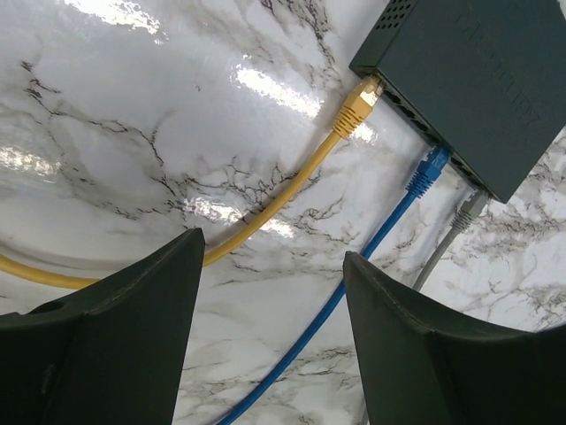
The surface at (95,35) is at a depth of 0.140 metres.
The distance from the surface at (39,20) to the surface at (371,367) is 0.172 metres.
Of the surface at (475,183) and the surface at (39,20), the one in front from the camera's view is the surface at (39,20).
By my estimate, the surface at (84,54) is 0.141 metres from the camera.
The surface at (23,185) is at a depth of 0.150 metres.
